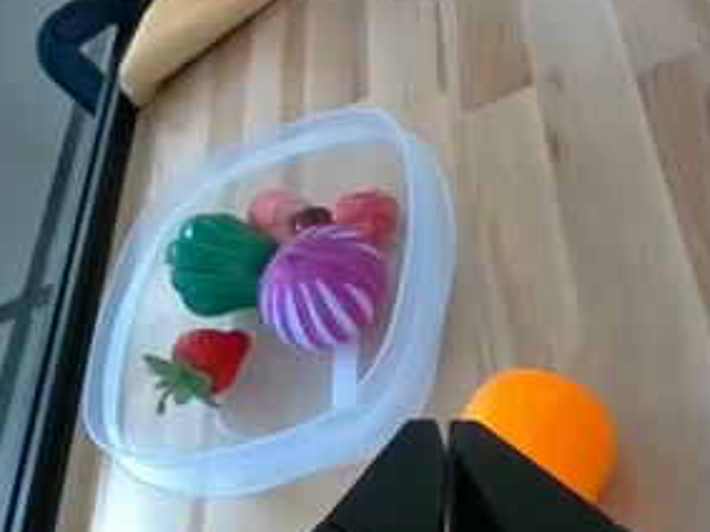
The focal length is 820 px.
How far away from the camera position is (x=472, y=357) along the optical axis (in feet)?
1.050

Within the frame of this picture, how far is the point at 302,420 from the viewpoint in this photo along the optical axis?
0.350 meters

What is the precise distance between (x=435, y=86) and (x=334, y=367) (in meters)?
0.155

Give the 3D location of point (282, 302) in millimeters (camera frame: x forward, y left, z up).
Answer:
(337, 30, -16)

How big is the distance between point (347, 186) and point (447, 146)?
0.181ft

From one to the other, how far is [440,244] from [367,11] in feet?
0.617

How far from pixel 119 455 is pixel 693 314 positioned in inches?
10.37

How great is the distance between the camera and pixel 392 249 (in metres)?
0.376

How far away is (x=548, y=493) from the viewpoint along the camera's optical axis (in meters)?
0.079

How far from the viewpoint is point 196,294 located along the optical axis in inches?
14.47

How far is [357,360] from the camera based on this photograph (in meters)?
0.351

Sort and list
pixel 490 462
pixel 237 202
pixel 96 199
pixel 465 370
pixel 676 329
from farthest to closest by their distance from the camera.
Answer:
pixel 96 199, pixel 237 202, pixel 465 370, pixel 676 329, pixel 490 462

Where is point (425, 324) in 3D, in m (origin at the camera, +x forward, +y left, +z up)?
(0.339, -0.029, -0.025)

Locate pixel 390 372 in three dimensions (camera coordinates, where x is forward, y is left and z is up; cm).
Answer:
(33.6, -1.5, -4.5)

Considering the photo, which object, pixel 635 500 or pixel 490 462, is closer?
pixel 490 462

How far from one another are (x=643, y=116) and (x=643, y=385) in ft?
0.397

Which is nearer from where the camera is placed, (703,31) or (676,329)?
(676,329)

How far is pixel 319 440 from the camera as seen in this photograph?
0.334 m

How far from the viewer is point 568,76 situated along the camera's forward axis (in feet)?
1.220

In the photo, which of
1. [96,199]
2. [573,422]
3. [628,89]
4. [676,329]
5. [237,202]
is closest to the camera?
[573,422]

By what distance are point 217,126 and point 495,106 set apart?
0.187 meters

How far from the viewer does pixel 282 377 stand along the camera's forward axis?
14.46 inches
